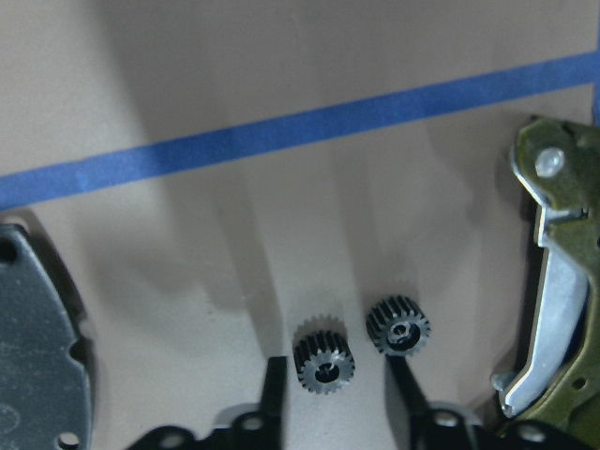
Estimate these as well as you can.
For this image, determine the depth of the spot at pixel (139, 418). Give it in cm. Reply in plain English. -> In this image, the depth of the spot at pixel (139, 418) is roughly 16.5 cm.
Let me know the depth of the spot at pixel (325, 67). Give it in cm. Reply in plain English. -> From where the picture was taken, the spot at pixel (325, 67) is about 12.7 cm away.
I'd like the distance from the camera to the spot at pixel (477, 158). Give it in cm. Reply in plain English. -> The distance between the lens and the spot at pixel (477, 158) is 14.6 cm.
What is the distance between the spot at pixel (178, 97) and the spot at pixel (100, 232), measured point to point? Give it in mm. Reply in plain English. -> The segment joining the spot at pixel (178, 97) and the spot at pixel (100, 232) has a length of 49 mm.
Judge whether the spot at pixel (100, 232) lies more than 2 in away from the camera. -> yes
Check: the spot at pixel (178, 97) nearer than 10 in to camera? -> yes
